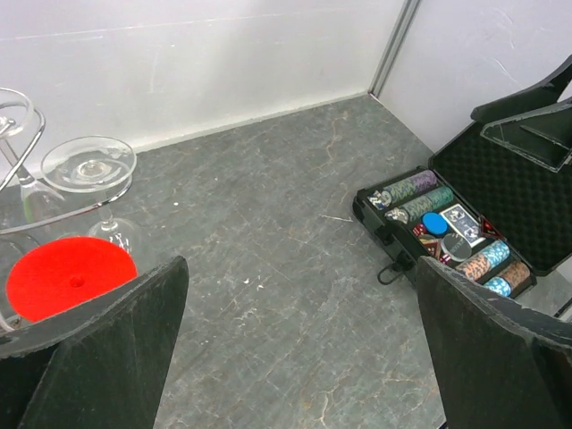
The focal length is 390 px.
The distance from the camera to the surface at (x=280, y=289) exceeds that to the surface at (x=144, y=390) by 54.6 centimeters.
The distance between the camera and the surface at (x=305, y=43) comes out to 84.9 centimeters.
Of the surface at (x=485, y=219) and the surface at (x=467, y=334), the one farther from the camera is the surface at (x=485, y=219).
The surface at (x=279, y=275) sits 67.0 centimeters from the camera.
